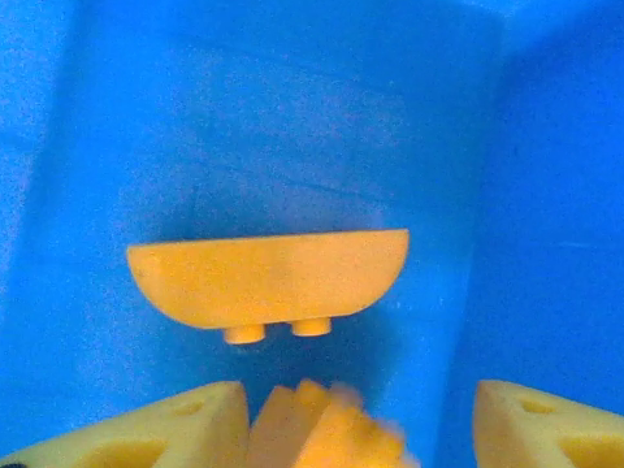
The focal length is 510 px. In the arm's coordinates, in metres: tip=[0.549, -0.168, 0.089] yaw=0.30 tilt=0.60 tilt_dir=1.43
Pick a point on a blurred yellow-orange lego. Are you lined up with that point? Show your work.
Blurred yellow-orange lego: pixel (330, 462)
Where the gripper would land, going straight down: (303, 353)
Error right in the image ≈ 0.000 m
Error up in the image ≈ -0.018 m
Image right, in the arm's axes = (cos(yaw), sin(yaw)) = (cos(0.30), sin(0.30)) = (0.955, 0.296)
Image up, in the arm's axes = (-sin(yaw), cos(yaw)) = (-0.296, 0.955)
Move = error right * image right + error up * image up = 0.000 * (0.955, 0.296) + (-0.018) * (-0.296, 0.955) = (0.005, -0.017) m
Goal = tip + move = (0.549, -0.168) + (0.005, -0.017) = (0.554, -0.185) m
Distance to move = sqrt(0.005^2 + (-0.017)^2) = 0.018 m
Lined up (within 0.02 m)? 0.018 < 0.02, so yes
